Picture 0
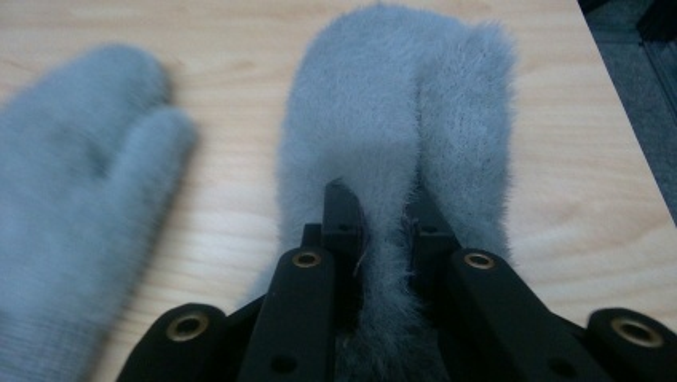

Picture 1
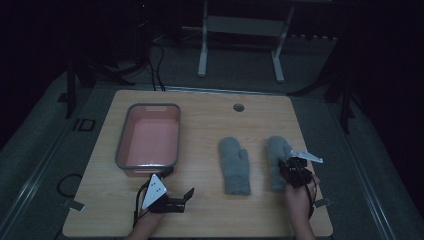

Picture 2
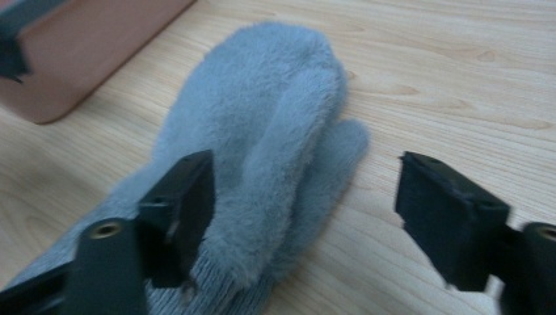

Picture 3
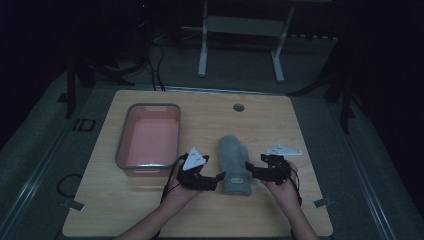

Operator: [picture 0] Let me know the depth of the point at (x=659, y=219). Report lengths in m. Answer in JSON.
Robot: {"estimate_m": 0.164}
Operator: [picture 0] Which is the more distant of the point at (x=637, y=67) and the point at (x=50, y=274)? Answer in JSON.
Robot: {"estimate": "point at (x=637, y=67)"}
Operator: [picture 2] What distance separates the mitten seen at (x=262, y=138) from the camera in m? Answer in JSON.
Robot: {"estimate_m": 0.147}
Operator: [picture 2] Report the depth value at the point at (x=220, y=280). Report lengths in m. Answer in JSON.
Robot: {"estimate_m": 0.114}
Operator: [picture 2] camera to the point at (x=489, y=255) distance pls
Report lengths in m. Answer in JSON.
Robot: {"estimate_m": 0.068}
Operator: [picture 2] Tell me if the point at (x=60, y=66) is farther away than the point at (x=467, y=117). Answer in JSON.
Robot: {"estimate": true}
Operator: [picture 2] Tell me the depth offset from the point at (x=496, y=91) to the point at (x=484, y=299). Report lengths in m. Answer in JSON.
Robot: {"estimate_m": -0.071}
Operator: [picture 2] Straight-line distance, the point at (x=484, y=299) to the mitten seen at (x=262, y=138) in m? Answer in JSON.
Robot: {"estimate_m": 0.135}
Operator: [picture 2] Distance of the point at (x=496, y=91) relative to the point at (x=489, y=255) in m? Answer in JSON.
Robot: {"estimate_m": 0.194}
